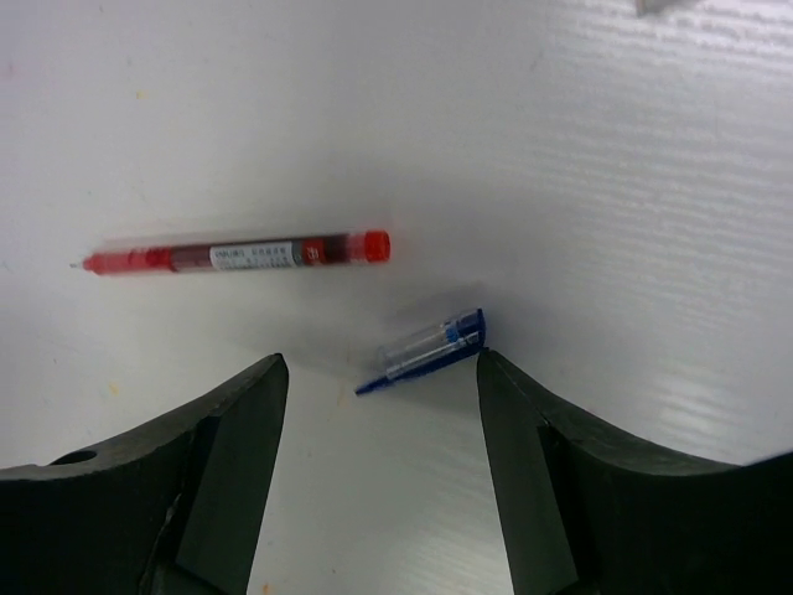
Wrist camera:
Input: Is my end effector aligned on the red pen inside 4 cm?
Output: yes
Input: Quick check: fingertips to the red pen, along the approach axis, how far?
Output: I'd say 2.3 cm.
